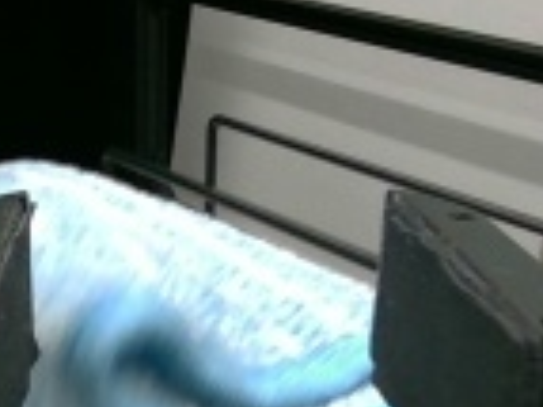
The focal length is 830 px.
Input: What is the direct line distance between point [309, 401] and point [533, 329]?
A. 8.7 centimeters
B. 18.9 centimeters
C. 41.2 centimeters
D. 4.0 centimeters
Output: A.
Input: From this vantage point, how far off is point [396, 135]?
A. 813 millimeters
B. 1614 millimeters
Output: B.
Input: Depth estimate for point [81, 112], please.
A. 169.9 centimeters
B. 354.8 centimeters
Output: A.
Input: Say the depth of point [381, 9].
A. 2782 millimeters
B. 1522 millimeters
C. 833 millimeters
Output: B.
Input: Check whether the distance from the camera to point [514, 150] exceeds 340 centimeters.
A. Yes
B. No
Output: B.
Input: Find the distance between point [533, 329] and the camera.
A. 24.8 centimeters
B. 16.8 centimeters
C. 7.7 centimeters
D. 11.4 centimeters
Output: C.
